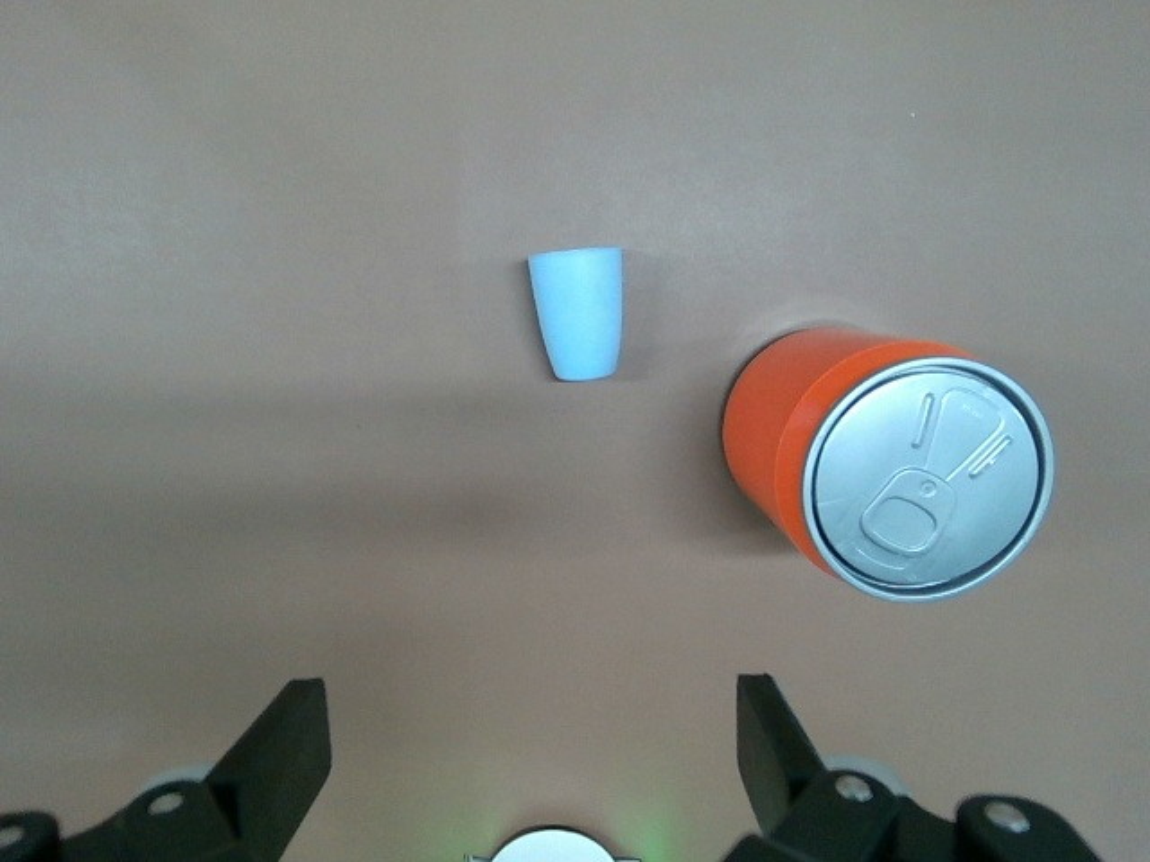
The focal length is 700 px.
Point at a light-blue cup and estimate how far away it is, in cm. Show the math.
Location: (577, 282)
Edge pixels: (574, 250), (583, 379)
Size in pixels = √((583 - 574)² + (379 - 250)²) = 129 px
True size ≈ 10.9 cm
Distance = focal length · true size / size in pixels = 700 · 10.9 / 129 = 59.1 cm
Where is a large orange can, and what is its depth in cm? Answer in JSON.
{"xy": [895, 457], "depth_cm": 45.2}
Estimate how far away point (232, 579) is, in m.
0.673
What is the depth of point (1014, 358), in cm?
63.1
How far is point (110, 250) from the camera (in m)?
0.608
